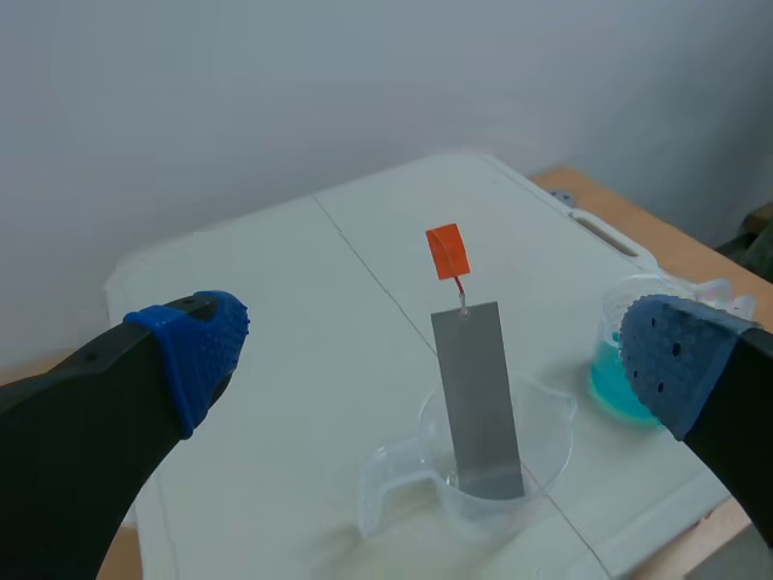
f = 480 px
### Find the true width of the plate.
Roughly 45 millimeters.

